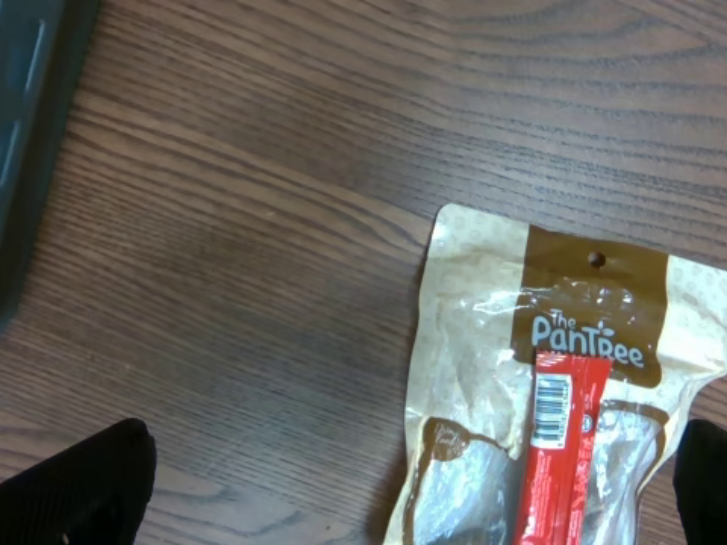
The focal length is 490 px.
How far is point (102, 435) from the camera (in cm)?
8.2
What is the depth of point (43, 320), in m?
0.235
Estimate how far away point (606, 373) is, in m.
0.216
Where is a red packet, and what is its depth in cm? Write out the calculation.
Pixel: (568, 376)
Endpoints: (530, 447), (591, 454)
Size in pixels = sqrt((591 - 530)^2 + (454 - 447)^2) = 61 px
Physical size ≈ 2.7 cm
Depth = focal length * physical size / size in pixels = 490 * 2.7 / 61 = 21.7 cm
